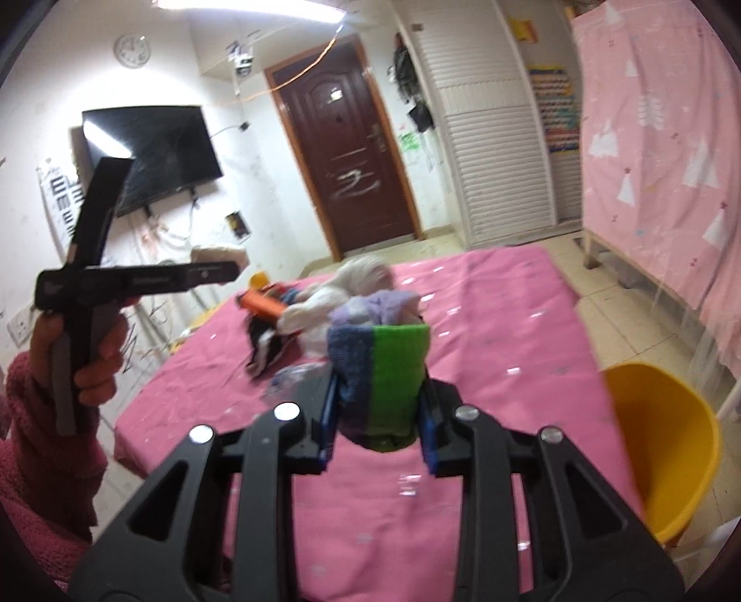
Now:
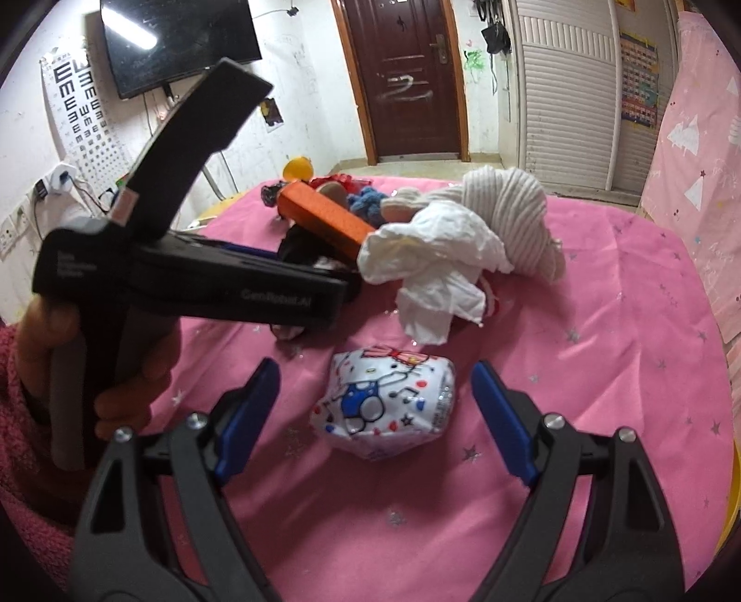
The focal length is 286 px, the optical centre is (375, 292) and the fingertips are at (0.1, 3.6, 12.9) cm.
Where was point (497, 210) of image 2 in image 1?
[353, 285]
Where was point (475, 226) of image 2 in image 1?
[337, 297]
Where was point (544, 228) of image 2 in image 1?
[393, 286]
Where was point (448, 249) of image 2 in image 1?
[320, 311]
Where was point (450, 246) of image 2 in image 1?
[320, 310]
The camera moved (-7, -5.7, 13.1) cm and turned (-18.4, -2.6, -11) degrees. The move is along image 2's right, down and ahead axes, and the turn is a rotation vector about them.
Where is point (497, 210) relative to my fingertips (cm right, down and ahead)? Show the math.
In image 1: (353, 285)
Lens distortion: too large to triangulate
Depth ≈ 15.4 cm
Right of the camera ≈ 7.2 cm
Down from the camera ≈ -4.8 cm
Offset = (right, down, depth) - fingertips = (7.2, -4.8, 15.4) - (0.1, 3.6, 12.9) = (7.1, -8.4, 2.5) cm
Between the fingers? no
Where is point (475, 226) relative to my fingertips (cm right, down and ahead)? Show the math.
In image 1: (337, 297)
Lens distortion: small
With the camera's turn undone = (337, 297) rotated by (18.4, 2.6, 11) degrees = (357, 197)
Shift in x = 357 - 475 = -118 px
Pixels from centre = 357 - 375 = -18 px
Depth = (focal length × move right - pixels from centre × move ahead) / shift = (286 × (-7) - (-18) × 13.1) / (-118) = (-2002 - (-235.8)) / (-118) = -1766.2 / (-118) = 15.0 cm
Right of the camera ≈ 5.6 cm
Down from the camera ≈ -3.7 cm
Offset = (right, down, depth) - fingertips = (5.6, -3.7, 15.0) - (0.1, 3.6, 12.9) = (5.5, -7.3, 2.1) cm
Between the fingers? no
